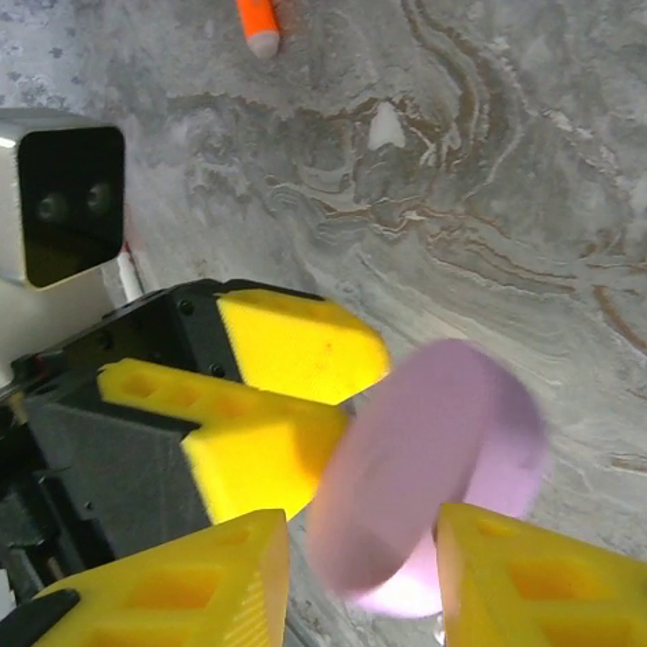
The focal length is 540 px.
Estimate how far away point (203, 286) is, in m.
0.196
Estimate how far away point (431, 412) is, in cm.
11.2
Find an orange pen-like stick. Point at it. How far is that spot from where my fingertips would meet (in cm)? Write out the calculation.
Where the fingertips would meet: pixel (363, 531), depth ≈ 9.3 cm
Orange pen-like stick: pixel (253, 28), depth ≈ 25.1 cm
Forward = object depth − fingertip depth = 25.1 − 9.3 = 15.8 cm
Right of the fingertips ≈ -5.0 cm
Down from the fingertips ≈ -17.8 cm
Distance = √(forward² + right² + down²) = √(15.8² + (-5.0)² + (-17.8)²) = 24.3 cm
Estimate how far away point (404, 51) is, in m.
0.194
